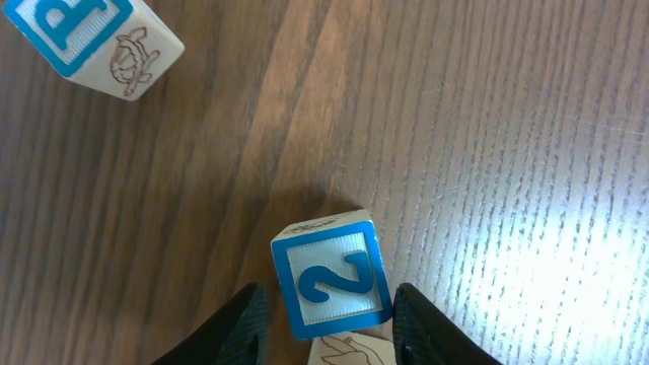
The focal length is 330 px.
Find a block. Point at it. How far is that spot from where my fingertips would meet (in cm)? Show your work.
Where the fingertips would meet: at (323, 299), depth ≈ 9.5 cm
Block: at (326, 248), depth ≈ 9.1 cm
Forward = object depth - fingertip depth = 9.1 - 9.5 = -0.4 cm
Right of the fingertips ≈ 0.1 cm
Down from the fingertips ≈ -1.6 cm
Straight-line distance = √(forward² + right² + down²) = √((-0.4)² + 0.1² + (-1.6)²) = 1.7 cm
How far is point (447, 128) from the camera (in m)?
0.12
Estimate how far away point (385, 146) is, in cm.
12.0
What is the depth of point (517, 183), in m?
0.12
